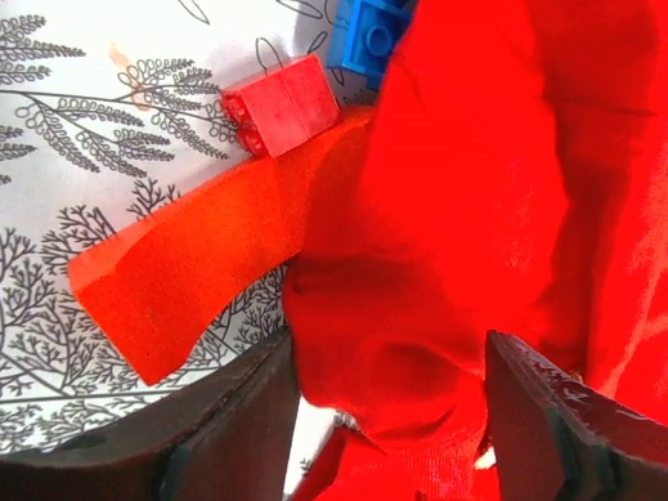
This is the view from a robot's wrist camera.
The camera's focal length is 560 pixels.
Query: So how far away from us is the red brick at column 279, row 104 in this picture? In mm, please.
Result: Approx. 123 millimetres.
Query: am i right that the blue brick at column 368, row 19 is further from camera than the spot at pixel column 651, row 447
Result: Yep.
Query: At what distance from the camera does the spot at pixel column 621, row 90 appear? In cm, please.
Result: Approx. 12.7 centimetres.
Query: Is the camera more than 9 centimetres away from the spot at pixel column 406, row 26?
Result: Yep.
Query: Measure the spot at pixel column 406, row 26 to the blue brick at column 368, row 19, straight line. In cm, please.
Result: Approx. 0.9 centimetres.
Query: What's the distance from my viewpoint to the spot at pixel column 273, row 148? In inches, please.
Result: Approx. 4.9 inches.
